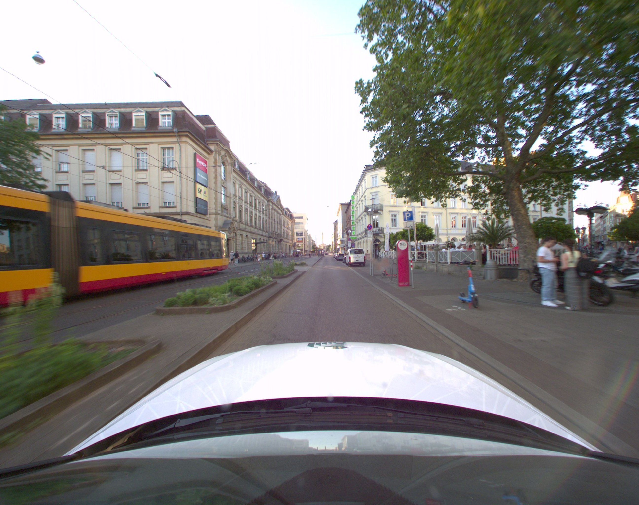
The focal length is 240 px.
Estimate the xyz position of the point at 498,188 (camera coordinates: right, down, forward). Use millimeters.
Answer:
(10259, -3648, 14051)

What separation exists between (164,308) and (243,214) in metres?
46.0

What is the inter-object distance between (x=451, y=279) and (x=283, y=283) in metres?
7.91

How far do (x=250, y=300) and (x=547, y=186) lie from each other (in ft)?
59.4

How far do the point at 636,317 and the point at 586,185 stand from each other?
1368cm

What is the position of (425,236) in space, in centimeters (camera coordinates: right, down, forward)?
(908, -126, 2132)

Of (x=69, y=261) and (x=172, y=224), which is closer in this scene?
(x=69, y=261)

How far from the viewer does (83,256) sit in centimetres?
785

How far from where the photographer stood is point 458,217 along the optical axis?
43.8 metres

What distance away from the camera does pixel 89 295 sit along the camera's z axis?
9.01m

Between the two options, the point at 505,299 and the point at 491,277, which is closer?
the point at 505,299

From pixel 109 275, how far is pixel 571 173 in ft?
69.7

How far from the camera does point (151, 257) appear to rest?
10.9 metres

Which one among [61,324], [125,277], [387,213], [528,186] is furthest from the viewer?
[387,213]

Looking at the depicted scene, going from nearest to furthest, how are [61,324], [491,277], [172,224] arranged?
[61,324] → [491,277] → [172,224]

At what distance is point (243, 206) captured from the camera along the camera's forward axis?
4922cm

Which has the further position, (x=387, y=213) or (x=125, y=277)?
(x=387, y=213)

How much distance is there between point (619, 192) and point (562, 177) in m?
3.87

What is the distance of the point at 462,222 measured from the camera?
145 feet

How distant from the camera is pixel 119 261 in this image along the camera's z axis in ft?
29.9

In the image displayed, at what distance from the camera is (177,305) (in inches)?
228

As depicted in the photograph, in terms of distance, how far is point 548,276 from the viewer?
617 cm

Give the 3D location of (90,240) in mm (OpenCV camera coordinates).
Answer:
(-7918, -347, 8112)
